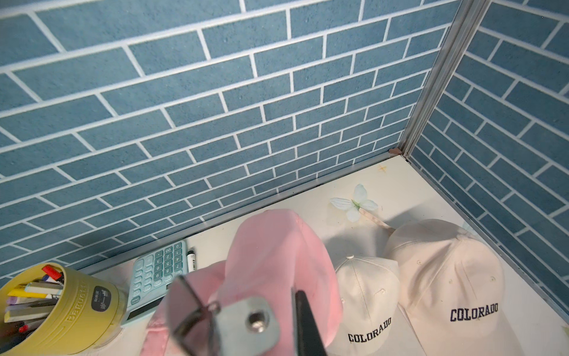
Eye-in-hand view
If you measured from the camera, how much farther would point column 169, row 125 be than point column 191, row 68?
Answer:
4.7cm
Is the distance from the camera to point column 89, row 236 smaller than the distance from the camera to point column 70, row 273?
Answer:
no
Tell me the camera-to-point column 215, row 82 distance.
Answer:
32.4cm
